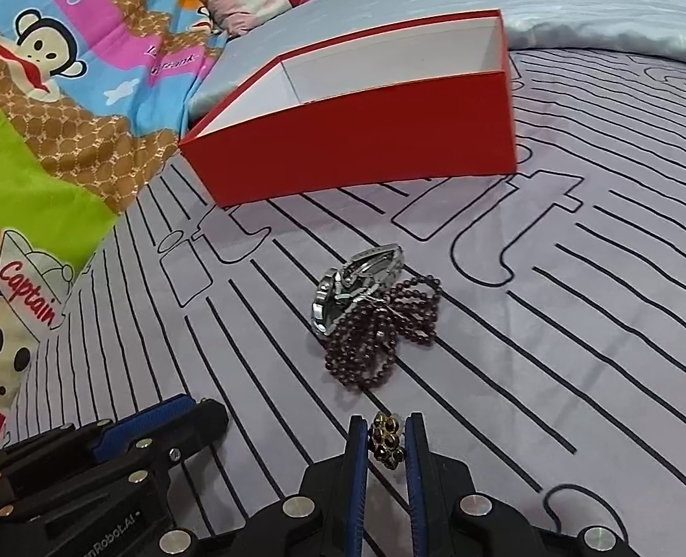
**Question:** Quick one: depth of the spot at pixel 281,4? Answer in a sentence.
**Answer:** The camera is 87.3 cm from the spot at pixel 281,4.

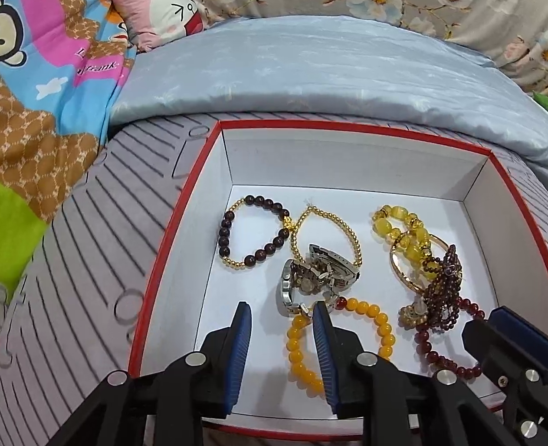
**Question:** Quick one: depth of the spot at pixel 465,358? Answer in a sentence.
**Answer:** The camera is 12.6 cm from the spot at pixel 465,358.

